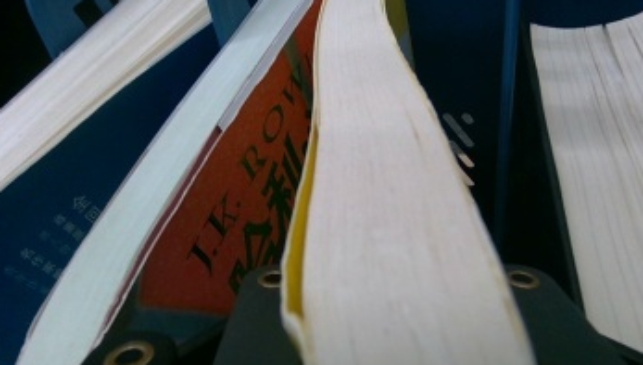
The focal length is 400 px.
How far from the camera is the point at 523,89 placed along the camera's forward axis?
12.6cm

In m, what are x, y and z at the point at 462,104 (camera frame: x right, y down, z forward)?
(0.079, -0.043, 0.222)

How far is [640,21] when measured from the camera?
12.9cm

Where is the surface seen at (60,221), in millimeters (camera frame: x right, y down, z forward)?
(-76, 11, 120)

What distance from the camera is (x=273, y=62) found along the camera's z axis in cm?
11.3

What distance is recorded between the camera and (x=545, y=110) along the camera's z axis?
0.379 ft

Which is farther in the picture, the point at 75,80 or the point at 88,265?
the point at 75,80

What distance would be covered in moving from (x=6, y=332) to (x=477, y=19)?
0.21m

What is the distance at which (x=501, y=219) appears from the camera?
0.12 meters

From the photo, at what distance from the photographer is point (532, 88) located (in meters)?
0.12

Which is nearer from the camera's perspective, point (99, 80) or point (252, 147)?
point (252, 147)

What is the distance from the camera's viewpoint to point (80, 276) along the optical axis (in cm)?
7.8

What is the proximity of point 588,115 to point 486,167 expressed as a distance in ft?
0.47

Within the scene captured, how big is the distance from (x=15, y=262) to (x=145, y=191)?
0.06 meters

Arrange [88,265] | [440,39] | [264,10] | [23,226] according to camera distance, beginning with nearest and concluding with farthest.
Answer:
[88,265]
[23,226]
[264,10]
[440,39]

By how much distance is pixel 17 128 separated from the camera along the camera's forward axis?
4.96 inches

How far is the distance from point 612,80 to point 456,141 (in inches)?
5.02
